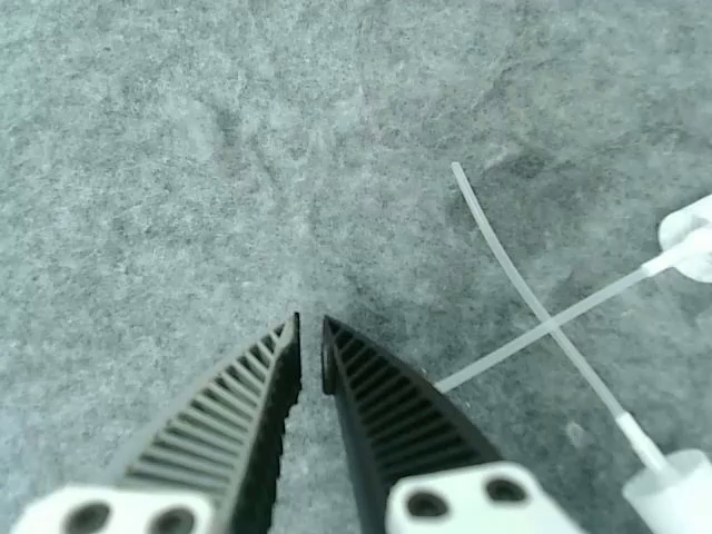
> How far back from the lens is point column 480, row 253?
15.5 cm
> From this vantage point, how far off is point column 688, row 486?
13.2 cm
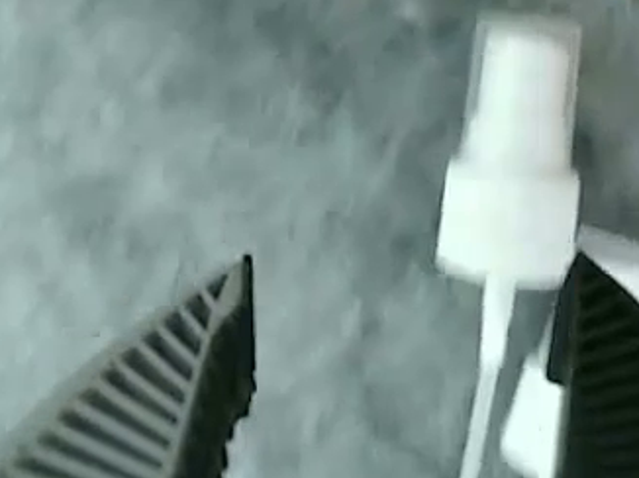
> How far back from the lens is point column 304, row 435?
17.7 cm
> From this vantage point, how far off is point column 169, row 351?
11.2 cm
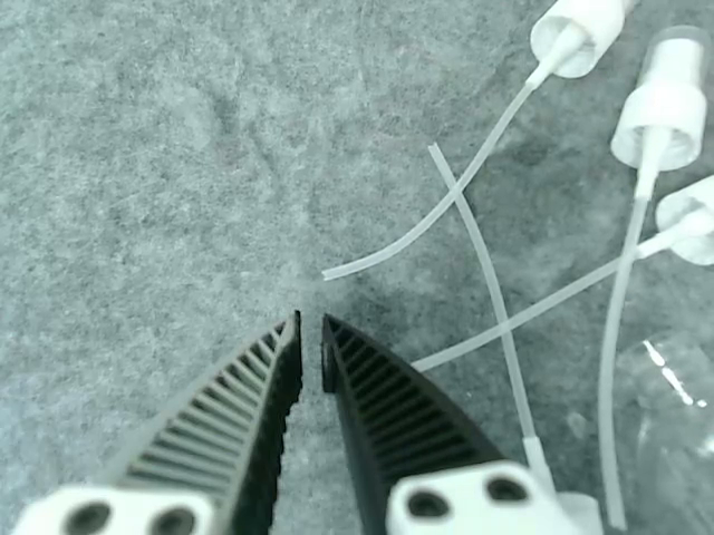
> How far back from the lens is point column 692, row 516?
13.7 cm
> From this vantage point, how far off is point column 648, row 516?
13.9 cm
